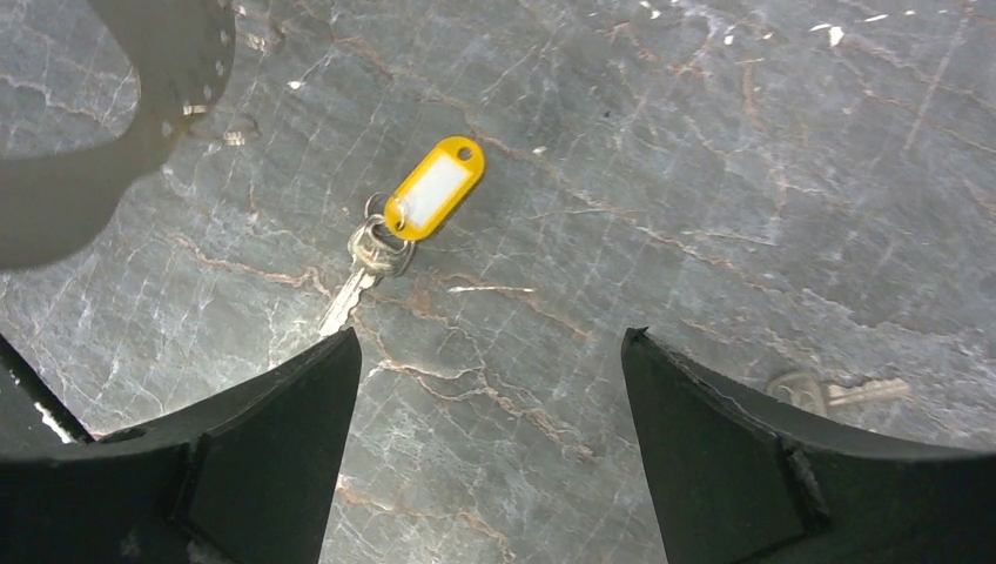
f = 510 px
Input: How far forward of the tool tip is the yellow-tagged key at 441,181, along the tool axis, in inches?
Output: 3.0 in
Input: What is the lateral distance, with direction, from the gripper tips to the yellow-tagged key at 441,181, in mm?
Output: left 20 mm
